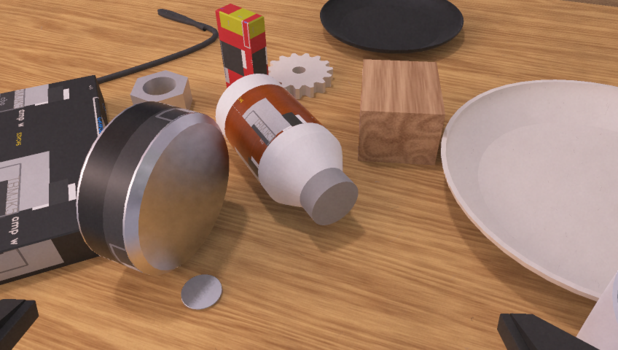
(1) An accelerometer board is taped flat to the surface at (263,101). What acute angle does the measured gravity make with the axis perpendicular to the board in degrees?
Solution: 10 deg
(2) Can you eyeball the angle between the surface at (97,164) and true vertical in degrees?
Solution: 52 deg
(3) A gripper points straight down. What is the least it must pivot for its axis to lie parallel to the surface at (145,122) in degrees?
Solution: 89 deg
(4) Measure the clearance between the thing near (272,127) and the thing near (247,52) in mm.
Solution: 22 millimeters
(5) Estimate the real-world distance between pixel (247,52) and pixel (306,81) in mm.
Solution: 65 millimeters
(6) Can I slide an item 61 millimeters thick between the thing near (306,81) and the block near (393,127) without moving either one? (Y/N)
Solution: N
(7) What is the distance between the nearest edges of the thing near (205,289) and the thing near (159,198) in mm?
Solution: 9 millimeters
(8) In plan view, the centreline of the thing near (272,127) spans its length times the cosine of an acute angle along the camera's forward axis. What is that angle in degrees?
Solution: 30 deg
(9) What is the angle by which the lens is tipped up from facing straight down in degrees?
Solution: 47 deg
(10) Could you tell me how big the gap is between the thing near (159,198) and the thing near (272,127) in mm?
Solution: 13 millimeters
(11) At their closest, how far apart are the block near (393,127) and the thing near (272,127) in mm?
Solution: 23 millimeters
